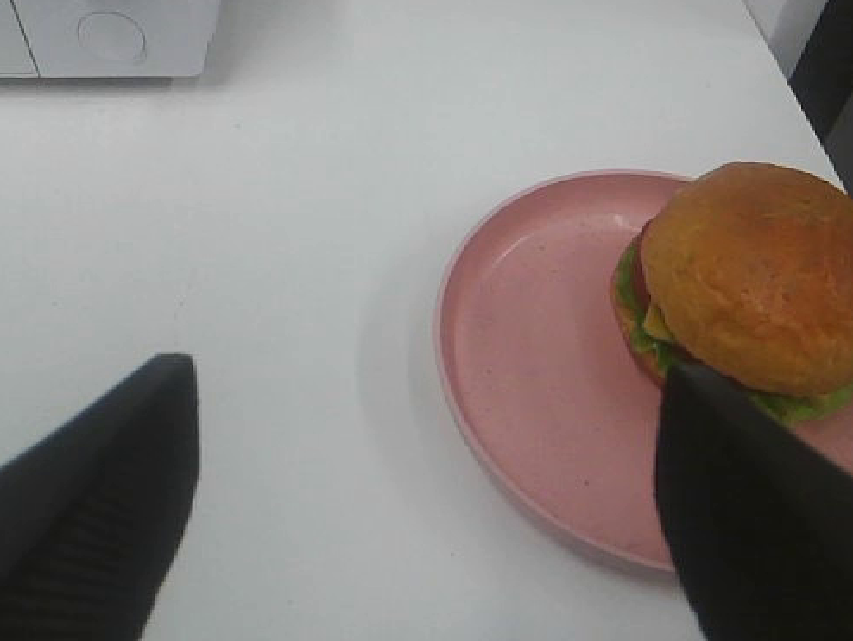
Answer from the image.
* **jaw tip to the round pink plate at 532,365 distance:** 11.5 in
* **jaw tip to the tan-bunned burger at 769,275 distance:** 9.6 in
